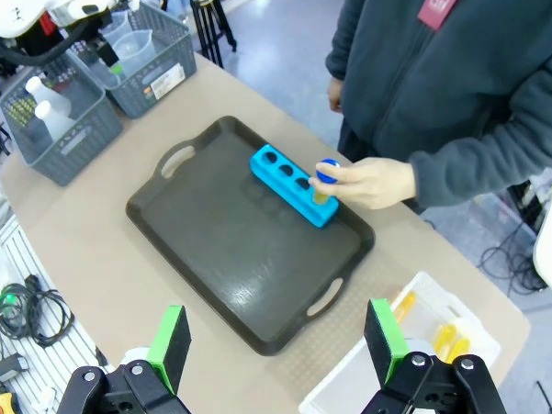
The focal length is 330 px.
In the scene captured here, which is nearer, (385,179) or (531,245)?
(385,179)

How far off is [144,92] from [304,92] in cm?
129.8

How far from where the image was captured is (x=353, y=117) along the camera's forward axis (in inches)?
26.74

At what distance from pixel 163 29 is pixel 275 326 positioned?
0.722m

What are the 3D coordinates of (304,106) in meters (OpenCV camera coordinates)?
(0.156, -0.547, 1.767)

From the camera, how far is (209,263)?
57.4 cm

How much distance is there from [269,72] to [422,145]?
1504mm

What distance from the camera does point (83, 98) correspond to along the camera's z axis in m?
0.723

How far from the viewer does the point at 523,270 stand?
54.35 inches

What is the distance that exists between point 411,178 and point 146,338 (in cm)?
51.8

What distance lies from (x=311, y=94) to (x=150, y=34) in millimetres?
1280

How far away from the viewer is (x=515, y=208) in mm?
1405

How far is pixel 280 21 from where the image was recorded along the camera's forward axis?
2.042m

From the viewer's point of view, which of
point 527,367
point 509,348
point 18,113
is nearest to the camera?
point 509,348

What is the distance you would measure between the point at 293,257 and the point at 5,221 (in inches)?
76.08

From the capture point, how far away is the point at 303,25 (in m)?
2.028

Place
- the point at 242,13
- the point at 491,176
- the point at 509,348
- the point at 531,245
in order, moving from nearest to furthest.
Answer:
the point at 491,176 < the point at 509,348 < the point at 531,245 < the point at 242,13

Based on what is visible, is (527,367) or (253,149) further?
(527,367)

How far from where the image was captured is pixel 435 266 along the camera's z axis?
565 millimetres

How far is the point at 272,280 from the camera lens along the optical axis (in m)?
0.562

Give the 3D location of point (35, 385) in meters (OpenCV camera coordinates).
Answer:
(-0.617, 0.452, 0.603)

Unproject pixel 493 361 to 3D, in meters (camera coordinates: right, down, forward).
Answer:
(0.381, 0.266, 0.449)
